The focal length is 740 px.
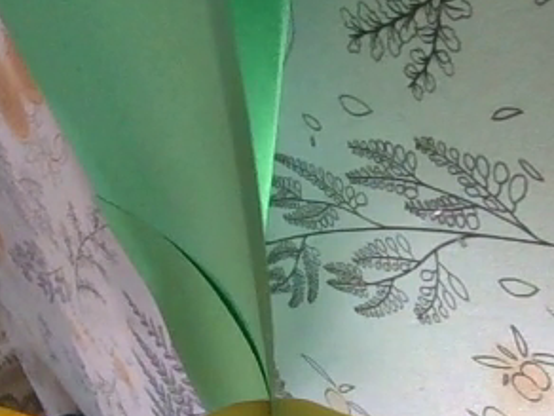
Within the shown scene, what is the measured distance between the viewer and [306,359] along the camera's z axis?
176 mm

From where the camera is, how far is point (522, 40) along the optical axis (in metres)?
0.088

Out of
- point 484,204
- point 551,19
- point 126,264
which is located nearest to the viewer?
point 551,19

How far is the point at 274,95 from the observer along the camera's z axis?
12.6cm

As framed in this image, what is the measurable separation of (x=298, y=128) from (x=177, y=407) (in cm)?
18.3

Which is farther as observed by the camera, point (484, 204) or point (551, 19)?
point (484, 204)

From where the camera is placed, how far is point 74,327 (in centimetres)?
37.5

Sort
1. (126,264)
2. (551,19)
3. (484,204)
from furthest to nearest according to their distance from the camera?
(126,264) → (484,204) → (551,19)

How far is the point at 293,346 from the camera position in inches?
7.05

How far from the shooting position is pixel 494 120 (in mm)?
97

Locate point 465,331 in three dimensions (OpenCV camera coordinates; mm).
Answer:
(31, 20, 123)

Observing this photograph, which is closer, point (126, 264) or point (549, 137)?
point (549, 137)

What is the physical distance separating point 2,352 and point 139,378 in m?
0.409

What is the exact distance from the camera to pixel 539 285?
0.105 m

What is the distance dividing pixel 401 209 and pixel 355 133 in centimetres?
1.4

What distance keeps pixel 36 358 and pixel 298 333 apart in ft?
1.315

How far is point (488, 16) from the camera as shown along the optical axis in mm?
90

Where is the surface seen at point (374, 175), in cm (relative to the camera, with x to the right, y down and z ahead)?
(1.6, -0.5, 12.3)

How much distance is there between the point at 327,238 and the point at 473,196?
0.042 metres

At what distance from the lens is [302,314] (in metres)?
0.167

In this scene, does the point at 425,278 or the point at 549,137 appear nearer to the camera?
the point at 549,137

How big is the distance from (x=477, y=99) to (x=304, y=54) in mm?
35

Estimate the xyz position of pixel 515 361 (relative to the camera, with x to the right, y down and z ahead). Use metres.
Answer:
(0.037, 0.024, 0.117)
